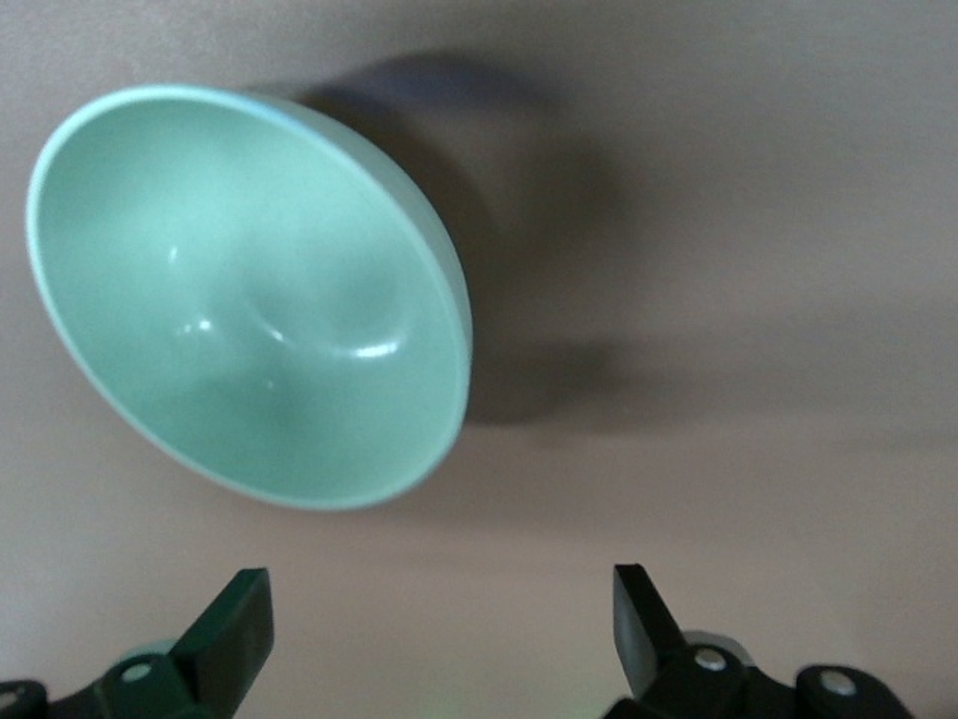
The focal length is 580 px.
The approach-axis offset between the TCP and the green bowl near 250,283 is 6.4 cm.
For a straight-on approach to the green bowl near 250,283, shift the end effector 7.6 cm left and 8.2 cm up.
